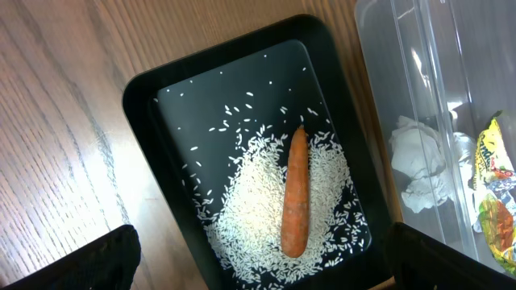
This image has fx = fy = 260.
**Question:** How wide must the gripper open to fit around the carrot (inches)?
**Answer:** 0.9 in

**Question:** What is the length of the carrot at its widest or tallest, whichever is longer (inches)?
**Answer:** 5.2 in

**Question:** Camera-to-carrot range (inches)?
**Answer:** 10.1 in

